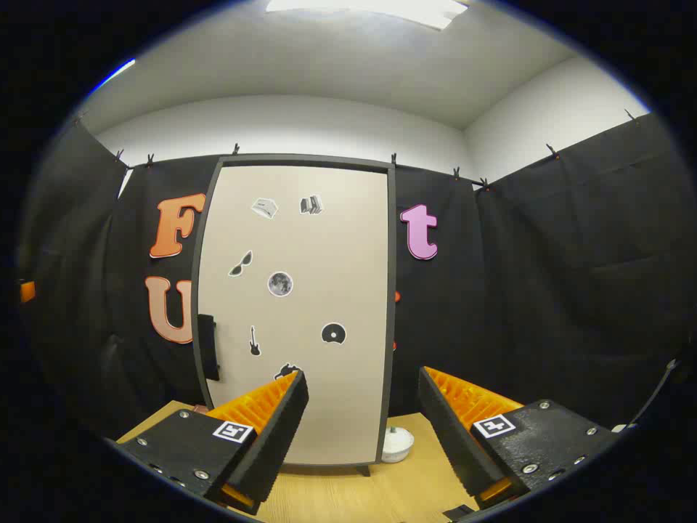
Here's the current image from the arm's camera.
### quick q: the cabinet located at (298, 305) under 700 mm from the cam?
Yep.

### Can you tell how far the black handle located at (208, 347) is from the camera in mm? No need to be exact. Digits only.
325

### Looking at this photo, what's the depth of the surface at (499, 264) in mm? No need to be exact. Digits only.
993

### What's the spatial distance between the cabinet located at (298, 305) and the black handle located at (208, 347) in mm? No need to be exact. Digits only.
190

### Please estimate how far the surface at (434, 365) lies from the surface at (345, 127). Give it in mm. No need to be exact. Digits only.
1935

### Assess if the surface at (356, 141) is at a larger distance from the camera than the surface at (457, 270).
Yep.

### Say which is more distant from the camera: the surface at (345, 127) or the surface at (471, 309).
surface at (345, 127)

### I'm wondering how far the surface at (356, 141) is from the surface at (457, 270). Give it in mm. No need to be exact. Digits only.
1310

